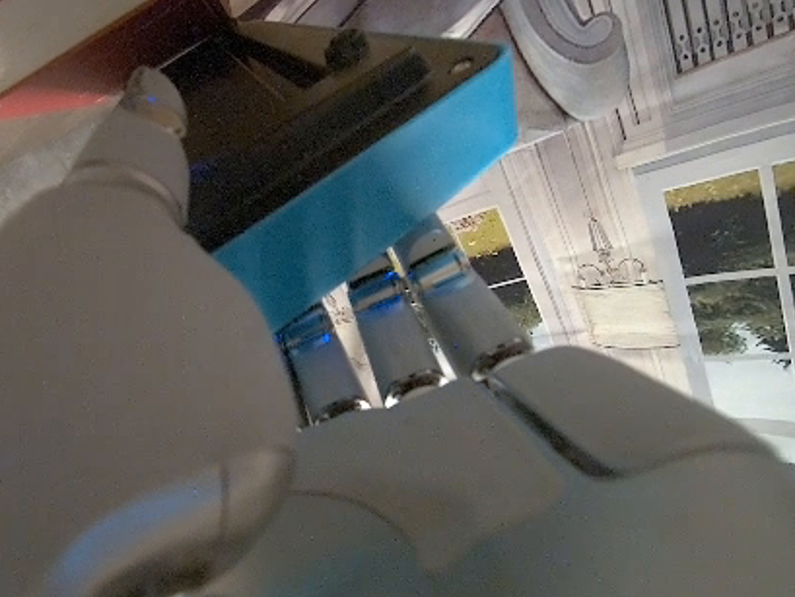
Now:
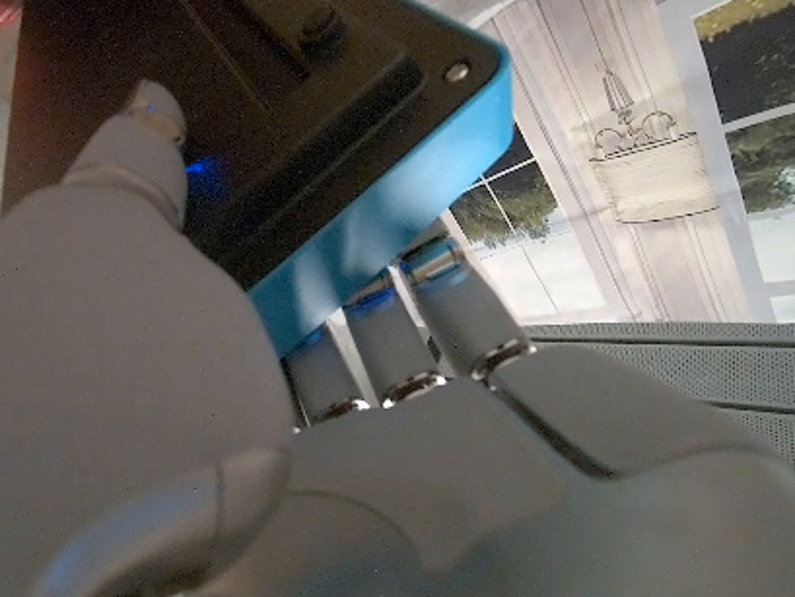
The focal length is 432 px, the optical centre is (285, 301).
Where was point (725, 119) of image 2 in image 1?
[687, 274]
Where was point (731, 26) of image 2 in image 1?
[692, 203]
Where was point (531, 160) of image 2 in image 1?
[522, 279]
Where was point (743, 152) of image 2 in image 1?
[701, 303]
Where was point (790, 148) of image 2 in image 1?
[738, 307]
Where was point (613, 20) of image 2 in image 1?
[599, 180]
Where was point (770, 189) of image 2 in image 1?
[722, 337]
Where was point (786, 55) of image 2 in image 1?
[735, 233]
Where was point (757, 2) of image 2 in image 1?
[712, 190]
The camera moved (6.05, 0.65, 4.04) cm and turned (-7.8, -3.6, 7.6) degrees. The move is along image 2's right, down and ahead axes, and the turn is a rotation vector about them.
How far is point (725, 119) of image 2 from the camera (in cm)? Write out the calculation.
Match in image 1: (687, 274)
Lens distortion: small, but non-square pixels can throw off triangulation
Depth ≈ 48.2 cm
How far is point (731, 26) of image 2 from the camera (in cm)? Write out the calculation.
Match in image 1: (692, 203)
Lens distortion: small, but non-square pixels can throw off triangulation
Depth ≈ 43.0 cm
